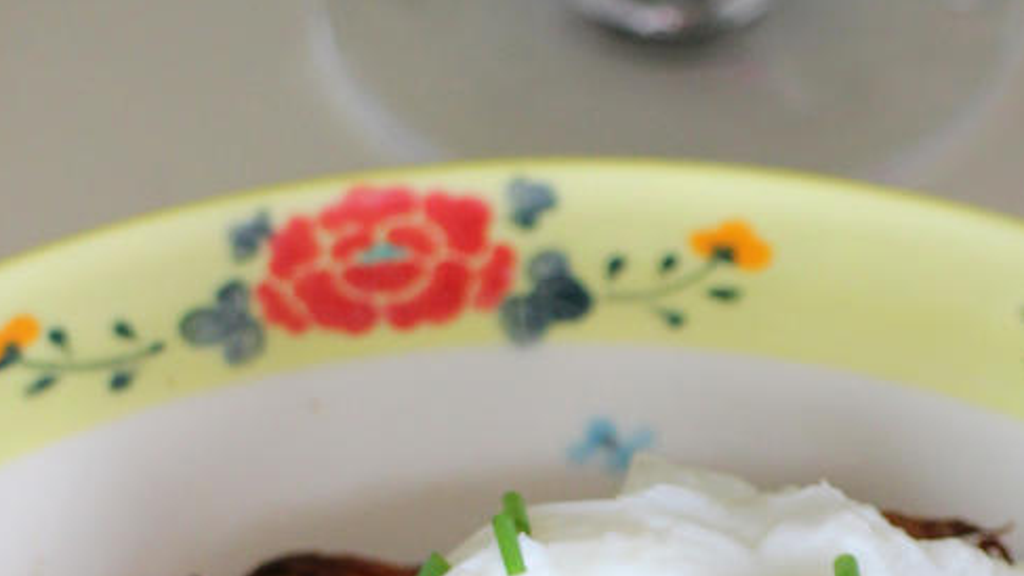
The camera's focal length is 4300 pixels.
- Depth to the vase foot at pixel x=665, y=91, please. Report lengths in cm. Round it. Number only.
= 51
